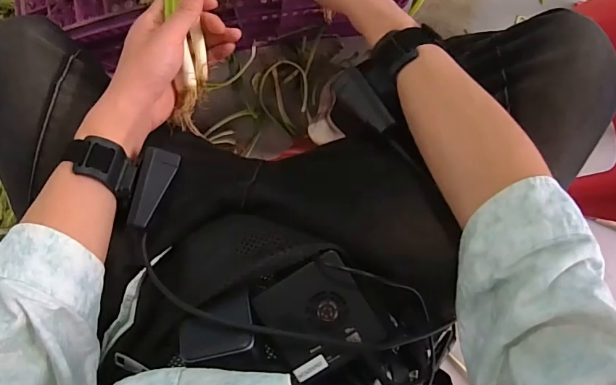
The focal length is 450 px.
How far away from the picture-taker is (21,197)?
0.38 m

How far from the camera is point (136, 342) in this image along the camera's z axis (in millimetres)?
321

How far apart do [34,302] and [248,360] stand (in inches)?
6.18

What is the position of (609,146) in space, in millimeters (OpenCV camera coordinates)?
(504, -96, 620)

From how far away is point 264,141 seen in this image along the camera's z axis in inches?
35.85

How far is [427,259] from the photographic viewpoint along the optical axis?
351 mm

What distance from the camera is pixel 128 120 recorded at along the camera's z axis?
351 mm

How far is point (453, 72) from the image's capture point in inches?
12.56

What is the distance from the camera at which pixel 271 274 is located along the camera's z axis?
31.3cm

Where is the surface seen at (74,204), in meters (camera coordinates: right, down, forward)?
(-0.179, 0.005, 0.312)

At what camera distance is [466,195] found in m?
0.32

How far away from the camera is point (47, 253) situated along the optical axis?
280mm

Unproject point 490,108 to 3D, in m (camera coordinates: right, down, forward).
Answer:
(0.134, -0.064, 0.304)
